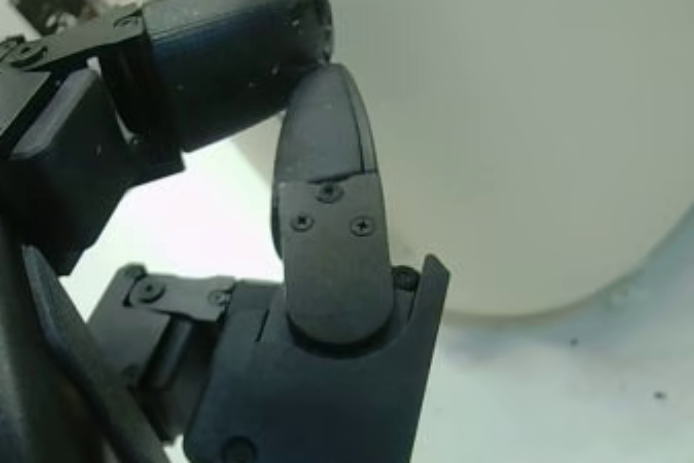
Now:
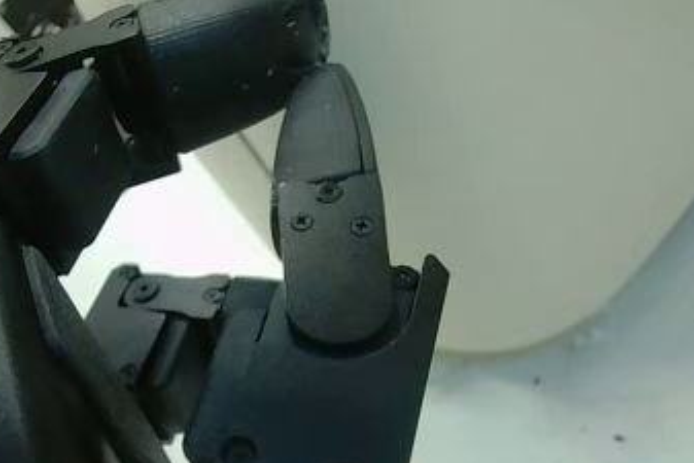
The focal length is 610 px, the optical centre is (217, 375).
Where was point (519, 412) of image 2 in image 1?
[554, 374]
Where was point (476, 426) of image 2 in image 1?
[509, 390]
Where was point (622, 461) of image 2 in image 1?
[662, 419]
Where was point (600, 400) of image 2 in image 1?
[637, 358]
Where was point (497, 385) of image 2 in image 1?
[530, 349]
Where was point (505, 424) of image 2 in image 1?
[539, 387]
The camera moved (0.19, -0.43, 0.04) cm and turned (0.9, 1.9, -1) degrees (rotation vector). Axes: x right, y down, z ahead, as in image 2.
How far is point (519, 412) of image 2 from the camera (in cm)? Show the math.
In image 1: (554, 374)
Lens distortion: small
Corrected for the turn = (554, 374) rotated by (-0.9, -1.9, 1) degrees = (528, 389)
Parallax in y = 389 - 412 = -23 px
Pixels from centre = 389 - 375 = 14 px
Depth = (focal length · move down - pixels from centre · move ahead) / parallax = (610 · (-0.43) - 14 · 0.04) / (-23) = (-262.3 - 0.56) / (-23) = -262.86 / (-23) = 11.4 cm
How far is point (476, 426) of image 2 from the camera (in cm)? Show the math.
In image 1: (509, 390)
Lens distortion: small
Corrected for the turn = (509, 390) rotated by (-0.9, -1.9, 1) degrees = (484, 404)
Parallax in y = 404 - 426 = -22 px
Pixels from centre = 404 - 375 = 29 px
Depth = (focal length · move down - pixels from centre · move ahead) / parallax = (610 · (-0.43) - 29 · 0.04) / (-22) = (-262.3 - 1.16) / (-22) = -263.46 / (-22) = 12.0 cm
